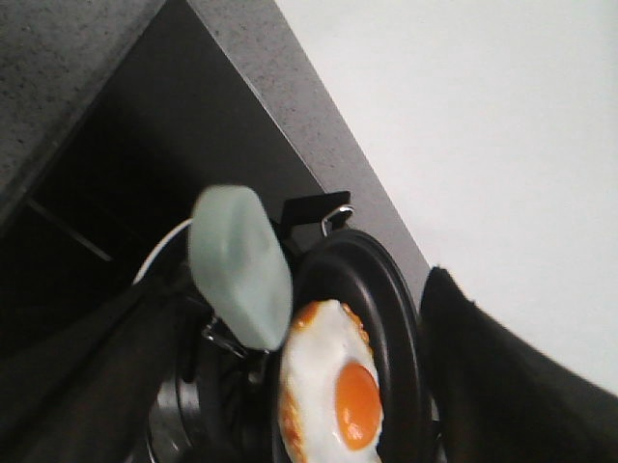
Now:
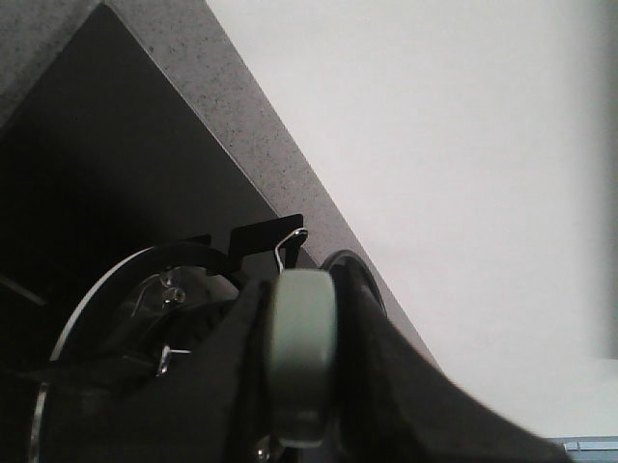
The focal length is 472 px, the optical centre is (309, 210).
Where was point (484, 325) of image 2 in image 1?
[528, 314]
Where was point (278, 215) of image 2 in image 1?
[325, 191]
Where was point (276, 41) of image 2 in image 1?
[331, 26]
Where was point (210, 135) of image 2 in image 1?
[265, 113]
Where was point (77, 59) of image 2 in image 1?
[154, 41]
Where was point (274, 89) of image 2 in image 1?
[328, 71]
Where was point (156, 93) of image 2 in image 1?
[220, 73]
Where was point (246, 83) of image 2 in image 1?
[301, 65]
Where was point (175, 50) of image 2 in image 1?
[237, 34]
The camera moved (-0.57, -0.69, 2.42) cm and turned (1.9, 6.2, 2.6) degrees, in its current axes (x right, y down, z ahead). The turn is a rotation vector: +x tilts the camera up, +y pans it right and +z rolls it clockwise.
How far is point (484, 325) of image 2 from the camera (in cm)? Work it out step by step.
Match in image 1: (528, 314)
Lens distortion: small
Without the rotation = (528, 314) rotated by (-1.9, -6.2, -2.6) degrees = (475, 317)
Parallax in x = 475 - 484 = -9 px, too small to triangulate
Estimated depth: about 67.5 cm
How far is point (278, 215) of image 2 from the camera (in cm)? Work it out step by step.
Match in image 1: (325, 191)
Lens distortion: small
Without the rotation = (325, 191) rotated by (-1.9, -6.2, -2.6) degrees = (273, 207)
Parallax in y = 207 - 215 = -8 px, too small to triangulate
Estimated depth: about 38.8 cm
